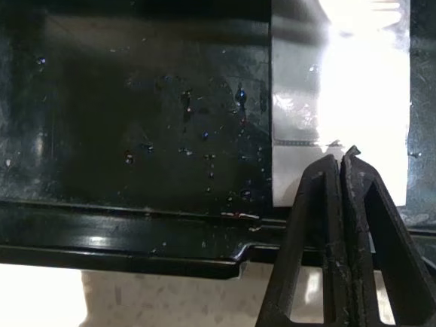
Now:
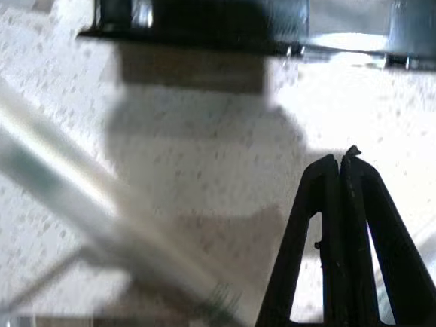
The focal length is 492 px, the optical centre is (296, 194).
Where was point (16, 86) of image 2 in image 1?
out of view
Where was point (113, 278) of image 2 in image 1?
out of view
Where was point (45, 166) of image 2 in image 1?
out of view
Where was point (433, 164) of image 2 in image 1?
out of view
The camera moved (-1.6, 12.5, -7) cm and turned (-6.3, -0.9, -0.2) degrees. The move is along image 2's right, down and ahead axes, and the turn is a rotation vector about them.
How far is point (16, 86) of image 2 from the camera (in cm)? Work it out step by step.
Same point in image 1: out of view, so can't triangulate
Estimated depth ≈ 23.5 cm
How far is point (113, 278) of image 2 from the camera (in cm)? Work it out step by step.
Same point in image 1: out of view, so can't triangulate
Estimated depth ≈ 25.9 cm
